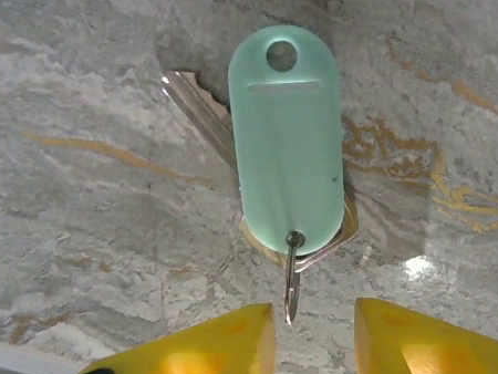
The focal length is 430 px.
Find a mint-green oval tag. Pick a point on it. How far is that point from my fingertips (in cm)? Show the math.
Where the fingertips would meet: at (316, 322), depth ≈ 9.3 cm
Mint-green oval tag: at (286, 114), depth ≈ 8.8 cm
Ahead = object depth - fingertip depth = 8.8 - 9.3 = -0.5 cm
Right of the fingertips ≈ -0.6 cm
Down from the fingertips ≈ -4.4 cm
Total distance = √(ahead² + right² + down²) = √((-0.5)² + (-0.6)² + (-4.4)²) = 4.5 cm
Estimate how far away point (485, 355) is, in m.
0.067
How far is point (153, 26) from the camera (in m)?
0.086
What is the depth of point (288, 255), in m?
0.099
